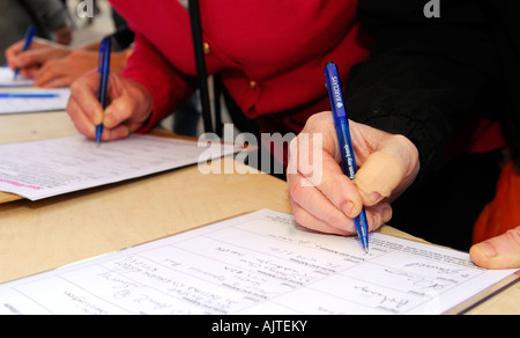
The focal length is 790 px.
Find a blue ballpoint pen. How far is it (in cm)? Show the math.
Pixel: (343, 139)
Endpoints: (329, 63), (366, 250)
Apparent span = √((366 - 329)² + (250 - 63)²) = 191 px
Physical span ≈ 13.5 cm
Distance = focal length × physical span / apparent span = 790 × 13.5 / 191 = 55.8 cm
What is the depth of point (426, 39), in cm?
73.3
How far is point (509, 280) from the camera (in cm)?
48.9
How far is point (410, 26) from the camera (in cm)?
75.3
